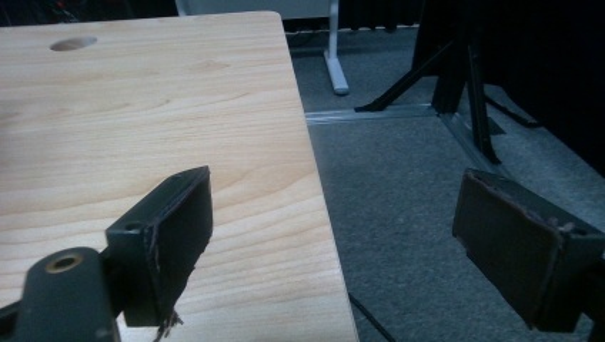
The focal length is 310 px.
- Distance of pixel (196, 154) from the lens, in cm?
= 20.1
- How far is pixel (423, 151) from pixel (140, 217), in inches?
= 46.6
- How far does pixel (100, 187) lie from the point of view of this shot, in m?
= 0.181
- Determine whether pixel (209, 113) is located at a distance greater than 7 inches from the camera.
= Yes.
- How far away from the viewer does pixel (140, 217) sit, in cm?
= 6.5
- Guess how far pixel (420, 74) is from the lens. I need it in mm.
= 1222
